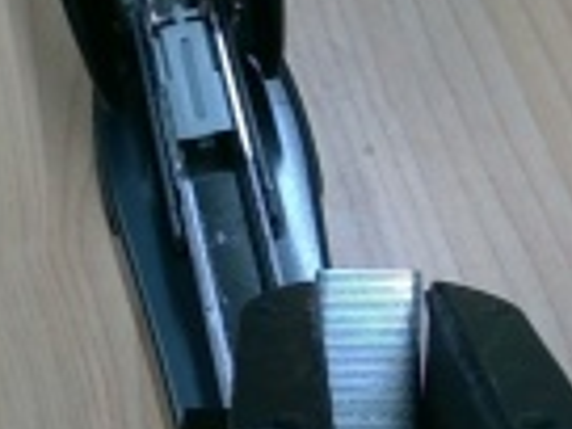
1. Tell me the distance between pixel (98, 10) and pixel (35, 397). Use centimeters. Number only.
8.9
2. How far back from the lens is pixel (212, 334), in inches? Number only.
7.3
